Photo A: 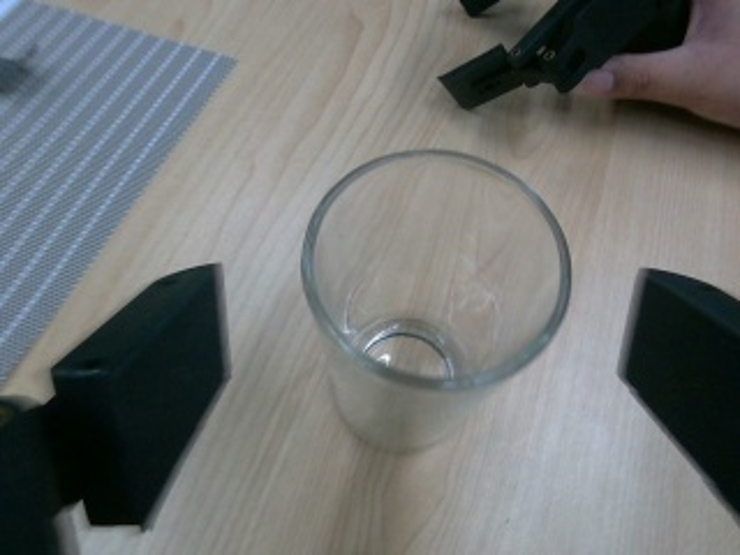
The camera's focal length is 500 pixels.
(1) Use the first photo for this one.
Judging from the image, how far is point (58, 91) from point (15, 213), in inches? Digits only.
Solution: 3.3
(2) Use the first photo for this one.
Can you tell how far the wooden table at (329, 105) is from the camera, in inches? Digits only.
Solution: 11.3
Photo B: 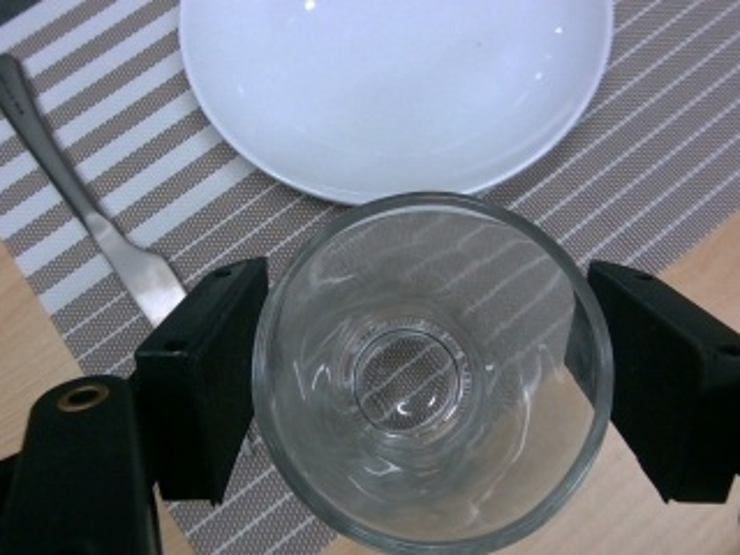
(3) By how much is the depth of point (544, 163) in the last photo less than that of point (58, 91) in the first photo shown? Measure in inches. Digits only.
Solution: 2.3
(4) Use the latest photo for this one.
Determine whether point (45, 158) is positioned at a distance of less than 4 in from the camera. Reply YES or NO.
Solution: NO
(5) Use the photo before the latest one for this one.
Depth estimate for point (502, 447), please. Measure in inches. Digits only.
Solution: 8.0
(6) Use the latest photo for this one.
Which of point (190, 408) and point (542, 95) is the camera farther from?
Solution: point (542, 95)
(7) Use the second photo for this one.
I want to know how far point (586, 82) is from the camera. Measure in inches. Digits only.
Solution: 8.6
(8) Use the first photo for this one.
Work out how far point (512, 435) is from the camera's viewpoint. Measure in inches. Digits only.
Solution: 8.1
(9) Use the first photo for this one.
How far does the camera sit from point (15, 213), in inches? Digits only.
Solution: 9.8
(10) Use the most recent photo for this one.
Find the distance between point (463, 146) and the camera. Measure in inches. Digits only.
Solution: 8.7
